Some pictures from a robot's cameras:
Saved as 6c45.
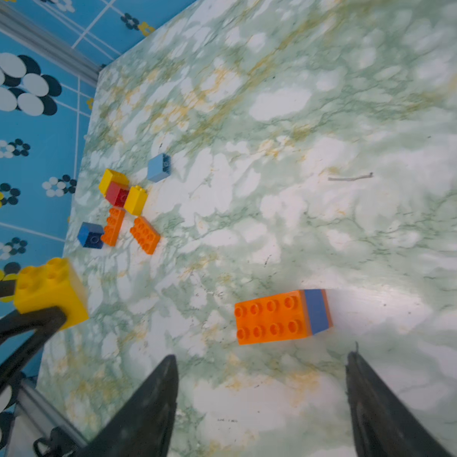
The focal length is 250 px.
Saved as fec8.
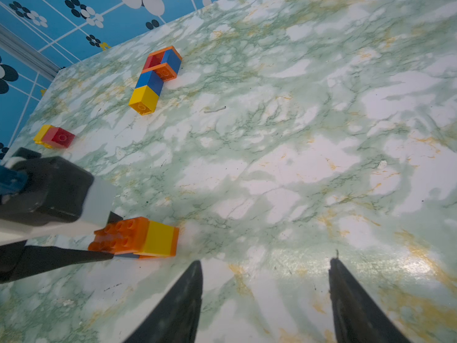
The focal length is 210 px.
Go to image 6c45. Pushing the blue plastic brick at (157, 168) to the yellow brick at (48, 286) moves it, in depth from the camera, closer
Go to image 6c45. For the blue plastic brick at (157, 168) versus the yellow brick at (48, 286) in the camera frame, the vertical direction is up.
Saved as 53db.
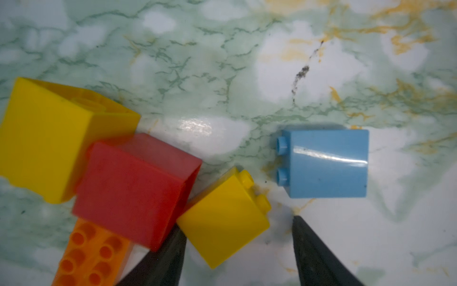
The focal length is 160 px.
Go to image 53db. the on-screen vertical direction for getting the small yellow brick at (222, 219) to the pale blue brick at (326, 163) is up
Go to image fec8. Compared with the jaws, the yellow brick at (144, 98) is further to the left in the image.
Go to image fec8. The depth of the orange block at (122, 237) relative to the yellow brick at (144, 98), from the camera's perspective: closer.
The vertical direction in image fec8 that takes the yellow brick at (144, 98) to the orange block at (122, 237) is down.
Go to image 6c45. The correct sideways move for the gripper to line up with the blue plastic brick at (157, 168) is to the left.
